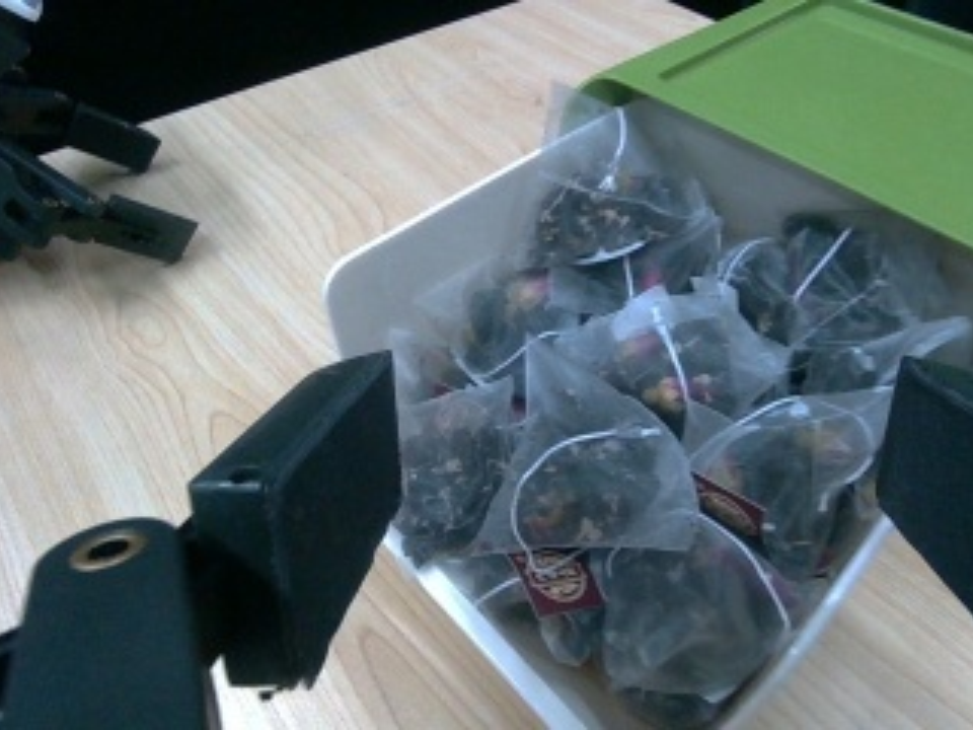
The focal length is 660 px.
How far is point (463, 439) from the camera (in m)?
0.182
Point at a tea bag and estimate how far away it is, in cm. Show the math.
Pixel: (454, 424)
Endpoints: (447, 550), (456, 393)
Span in pixels = sqrt((456 - 447)^2 + (550 - 393)^2) = 157 px
Real span ≈ 4.3 cm
Distance from the camera = focal length * real span / span in pixels = 660 * 4.3 / 157 = 18.1 cm
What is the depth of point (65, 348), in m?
0.293
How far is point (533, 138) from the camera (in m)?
0.421
